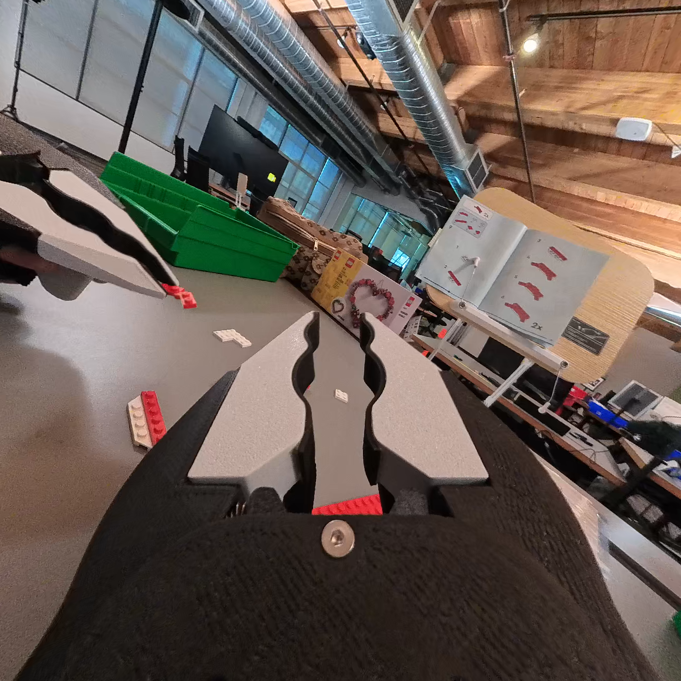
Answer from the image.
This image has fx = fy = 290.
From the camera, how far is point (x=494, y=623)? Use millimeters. About 41 mm.
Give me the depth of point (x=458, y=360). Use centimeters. About 186.9 cm.
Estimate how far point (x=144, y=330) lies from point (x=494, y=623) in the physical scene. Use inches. About 12.2 in.
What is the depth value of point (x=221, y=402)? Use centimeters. About 8.4 cm.
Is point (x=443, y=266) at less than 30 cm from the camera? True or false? False.
